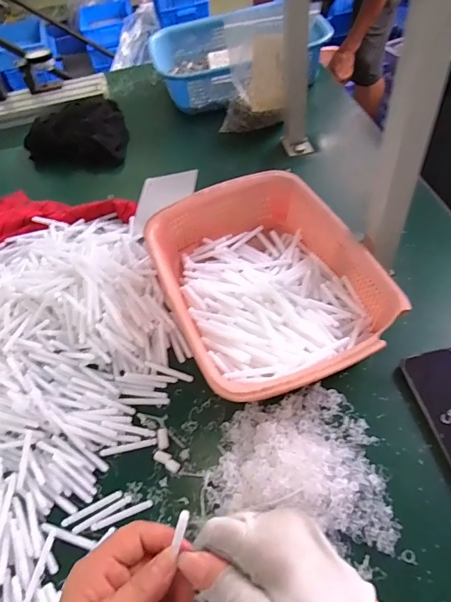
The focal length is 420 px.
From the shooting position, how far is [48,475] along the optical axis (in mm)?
421

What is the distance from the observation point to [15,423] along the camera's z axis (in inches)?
18.07

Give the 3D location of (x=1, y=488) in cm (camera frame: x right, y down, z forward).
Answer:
(-22.0, 18.4, 41.5)

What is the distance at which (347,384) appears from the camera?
0.45 m

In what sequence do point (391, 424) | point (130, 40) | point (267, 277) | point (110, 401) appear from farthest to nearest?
point (130, 40) → point (267, 277) → point (110, 401) → point (391, 424)

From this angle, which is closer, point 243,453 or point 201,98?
point 243,453

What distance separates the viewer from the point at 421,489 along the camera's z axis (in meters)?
0.38

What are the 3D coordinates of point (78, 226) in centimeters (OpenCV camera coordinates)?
(-22.1, -11.2, 63.7)

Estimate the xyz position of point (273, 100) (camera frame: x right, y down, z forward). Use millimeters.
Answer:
(80, -331, 703)

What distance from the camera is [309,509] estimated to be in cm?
36.6

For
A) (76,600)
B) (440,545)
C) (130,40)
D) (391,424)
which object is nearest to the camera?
(76,600)

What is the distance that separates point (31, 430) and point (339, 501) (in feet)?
1.04

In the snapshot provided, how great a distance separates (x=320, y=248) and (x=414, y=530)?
32.0 centimetres

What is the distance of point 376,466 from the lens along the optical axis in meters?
0.39

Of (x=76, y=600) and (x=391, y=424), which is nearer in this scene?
(x=76, y=600)

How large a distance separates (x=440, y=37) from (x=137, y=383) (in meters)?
0.42

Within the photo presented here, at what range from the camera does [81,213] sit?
644mm

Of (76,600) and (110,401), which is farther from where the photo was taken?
(110,401)

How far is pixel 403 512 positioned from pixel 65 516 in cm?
30.8

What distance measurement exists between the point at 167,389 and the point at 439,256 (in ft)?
1.33

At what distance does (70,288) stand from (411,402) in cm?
41.9

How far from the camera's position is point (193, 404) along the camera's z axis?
18.01 inches

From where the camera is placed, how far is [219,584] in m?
0.25
